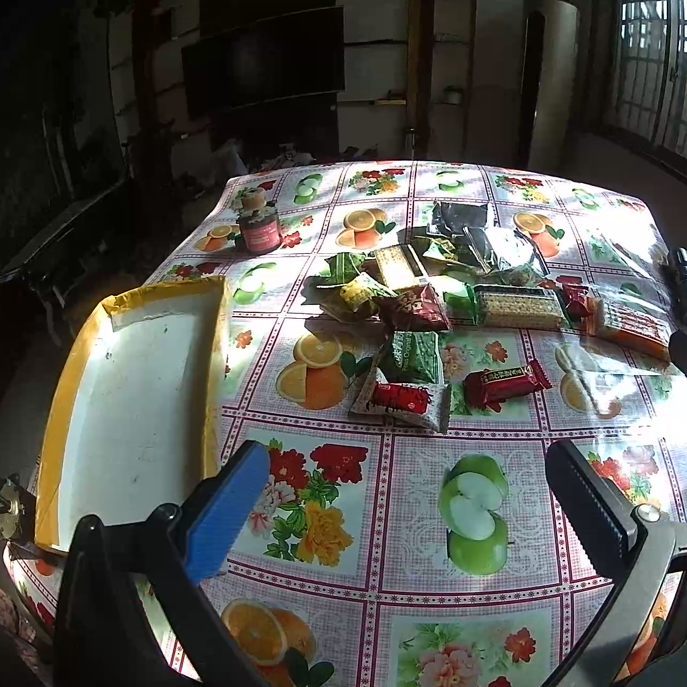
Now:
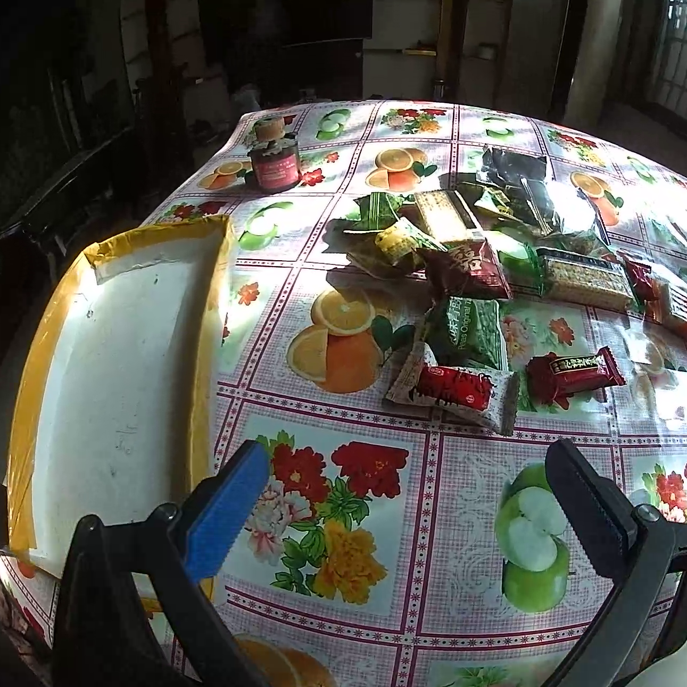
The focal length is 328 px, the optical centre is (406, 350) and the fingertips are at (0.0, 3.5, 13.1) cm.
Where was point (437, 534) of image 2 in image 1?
[391, 509]
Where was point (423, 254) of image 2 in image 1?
[377, 301]
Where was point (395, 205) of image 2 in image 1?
[357, 262]
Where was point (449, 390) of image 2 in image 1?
[395, 400]
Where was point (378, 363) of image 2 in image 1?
[344, 386]
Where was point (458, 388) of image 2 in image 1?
[402, 398]
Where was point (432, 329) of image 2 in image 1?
[383, 357]
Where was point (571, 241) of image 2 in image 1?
[509, 276]
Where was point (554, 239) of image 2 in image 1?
[494, 276]
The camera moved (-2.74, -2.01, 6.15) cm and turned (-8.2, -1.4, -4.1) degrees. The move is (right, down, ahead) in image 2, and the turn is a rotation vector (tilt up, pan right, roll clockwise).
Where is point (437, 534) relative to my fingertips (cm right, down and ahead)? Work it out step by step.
In image 1: (391, 509)
Lens distortion: large, but it mostly cancels out here
With the camera's turn undone = (391, 509) rotated by (8.2, 1.4, 4.1) degrees = (391, 453)
Shift in y = 453 - 534 = -81 px
Pixels from centre = 453 - 350 = 103 px
Depth = (focal length × move down - pixels from centre × move ahead) / shift = (328 × (-2.01) - 103 × 6.15) / (-81) = (-659.28 - 633.45) / (-81) = -1292.73 / (-81) = 16.0 cm
Right of the camera ≈ 1.7 cm
Down from the camera ≈ 10.1 cm
From the fingertips = (right, down, depth) - fingertips = (1.7, 10.1, 16.0) - (0.0, 3.5, 13.1) = (1.7, 6.6, 2.9) cm
Between the fingers? no
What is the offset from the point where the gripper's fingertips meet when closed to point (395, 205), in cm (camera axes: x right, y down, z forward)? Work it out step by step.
In image 1: (357, 262)
Lens distortion: small
With the camera's turn undone = (357, 262) rotated by (8.2, 1.4, 4.1) degrees = (371, 206)
Shift in x = 371 - 395 = -24 px
Pixels from centre = 371 - 406 = -35 px
Depth = (focal length × move right - pixels from centre × move ahead) / shift = (328 × (-2.74) - (-35) × 6.15) / (-24) = (-898.72 - (-215.25)) / (-24) = -683.47 / (-24) = 28.5 cm
Right of the camera ≈ -1.0 cm
Down from the camera ≈ -13.6 cm
From the fingertips = (right, down, depth) - fingertips = (-1.0, -13.6, 28.5) - (0.0, 3.5, 13.1) = (-1.0, -17.1, 15.4) cm
Between the fingers? no
